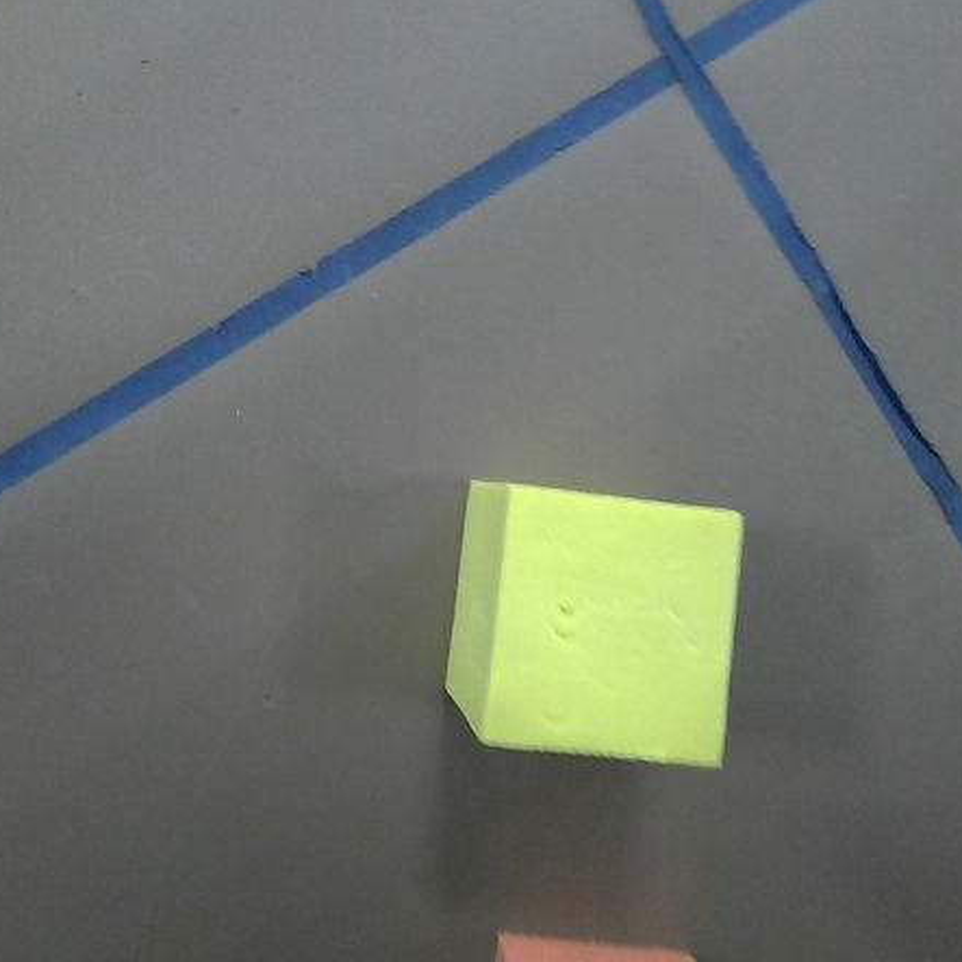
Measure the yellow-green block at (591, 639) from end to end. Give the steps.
Real size: about 6.0 cm
Edge pixels: (580, 754), (606, 496)
Size in the image = sqrt((606 - 580)^2 + (754 - 496)^2) = 259 px
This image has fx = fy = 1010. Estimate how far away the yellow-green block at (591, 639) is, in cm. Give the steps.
Distance = focal length * real size / size in the image = 1010 * 6.0 / 259 = 23.4 cm
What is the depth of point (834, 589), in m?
0.312
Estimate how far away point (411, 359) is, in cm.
30.0
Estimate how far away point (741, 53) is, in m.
0.314
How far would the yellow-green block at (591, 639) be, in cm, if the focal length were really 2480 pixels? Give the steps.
Distance = focal length * real size / size in the image = 2480 * 6.0 / 259 = 57.5 cm
